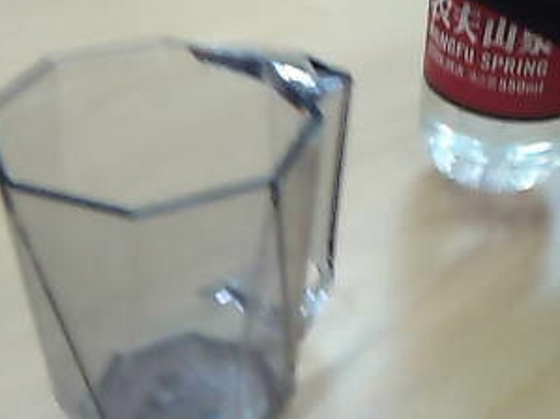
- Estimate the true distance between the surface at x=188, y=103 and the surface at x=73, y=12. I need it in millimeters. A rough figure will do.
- 295 millimetres
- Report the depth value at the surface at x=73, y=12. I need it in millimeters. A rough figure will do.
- 507 millimetres
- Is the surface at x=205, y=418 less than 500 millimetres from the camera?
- yes
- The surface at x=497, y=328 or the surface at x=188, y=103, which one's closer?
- the surface at x=188, y=103
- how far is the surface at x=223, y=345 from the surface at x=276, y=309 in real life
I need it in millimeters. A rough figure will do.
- 16 millimetres
